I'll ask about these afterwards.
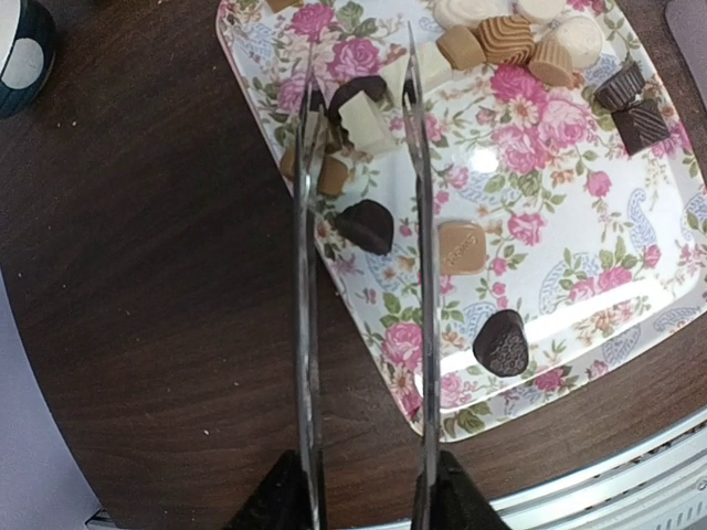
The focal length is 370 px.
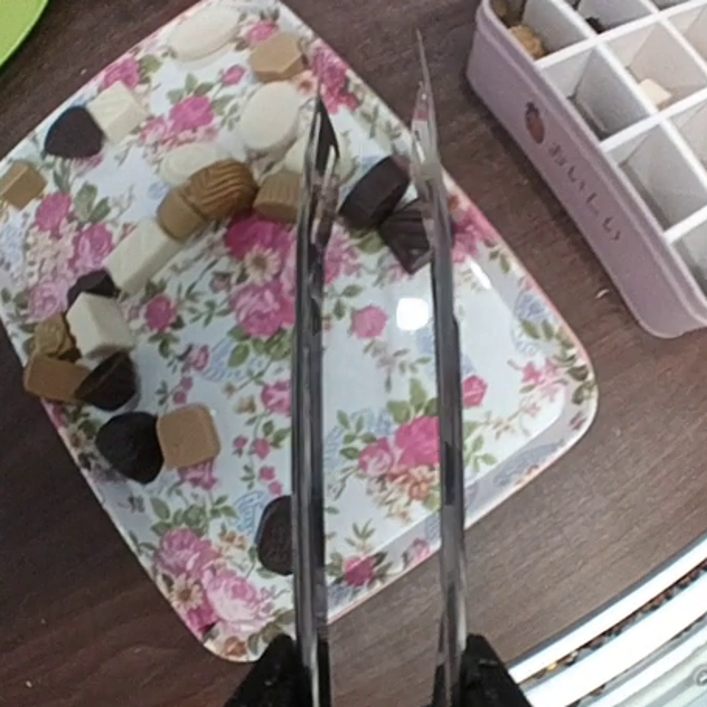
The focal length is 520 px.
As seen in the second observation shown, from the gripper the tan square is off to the left.
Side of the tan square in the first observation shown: right.
